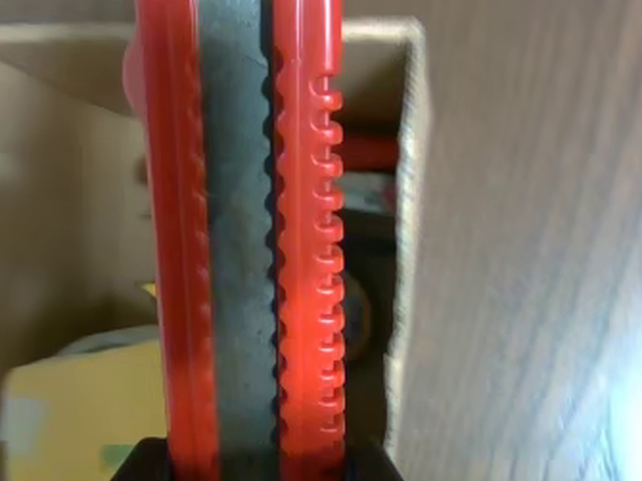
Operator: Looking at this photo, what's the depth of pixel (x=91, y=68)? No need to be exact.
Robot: around 20 cm
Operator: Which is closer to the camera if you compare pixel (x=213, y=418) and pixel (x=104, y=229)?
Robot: pixel (x=213, y=418)
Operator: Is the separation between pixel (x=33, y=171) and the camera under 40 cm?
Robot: yes
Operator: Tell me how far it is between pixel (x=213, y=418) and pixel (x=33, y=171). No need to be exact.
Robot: around 16 cm
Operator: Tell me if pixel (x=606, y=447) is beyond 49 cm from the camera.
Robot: no
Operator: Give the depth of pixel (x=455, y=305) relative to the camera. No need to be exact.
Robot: around 24 cm
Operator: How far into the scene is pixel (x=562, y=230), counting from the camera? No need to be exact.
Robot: around 24 cm
